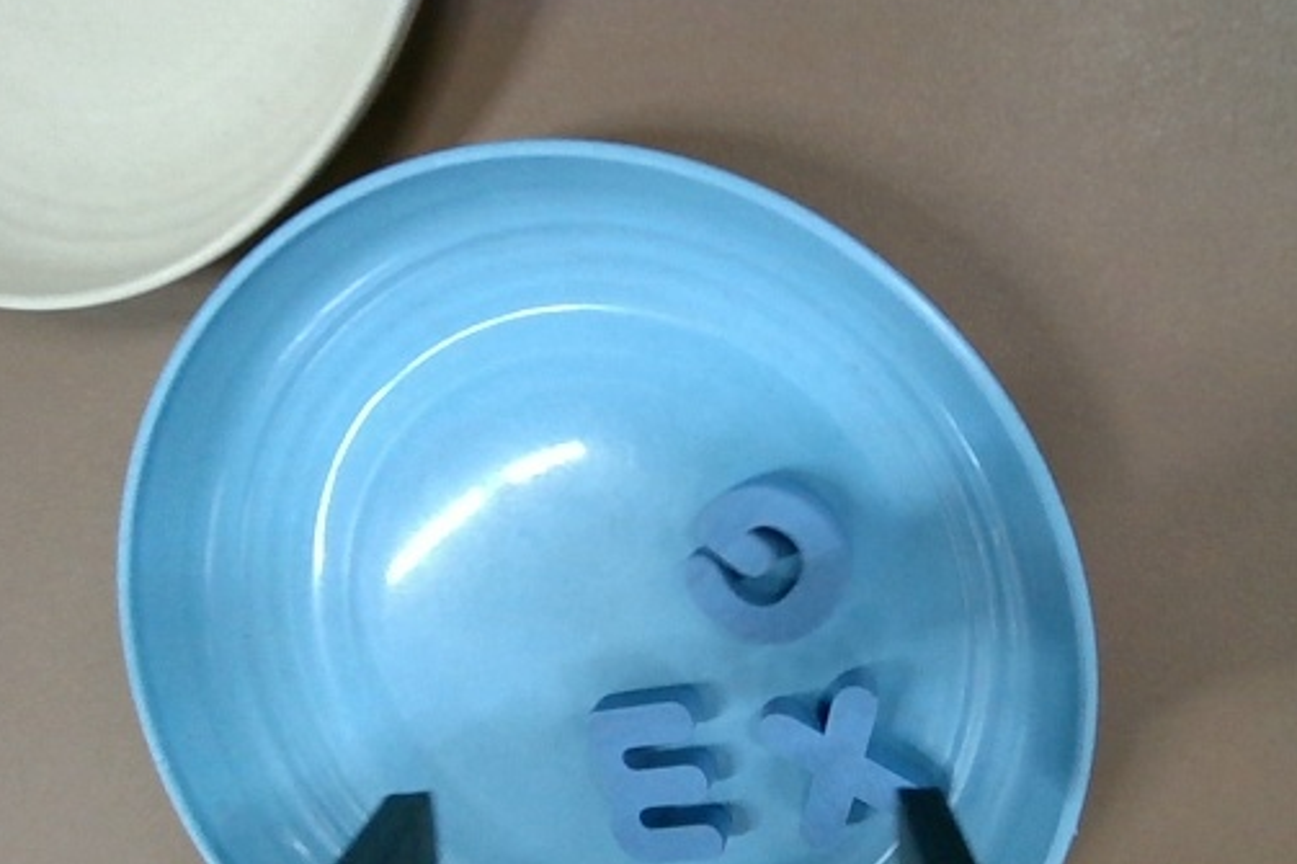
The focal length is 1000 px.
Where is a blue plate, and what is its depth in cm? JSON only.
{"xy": [455, 439], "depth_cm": 21.1}
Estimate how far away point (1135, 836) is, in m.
0.203
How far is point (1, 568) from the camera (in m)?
0.251
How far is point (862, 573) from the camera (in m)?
0.199
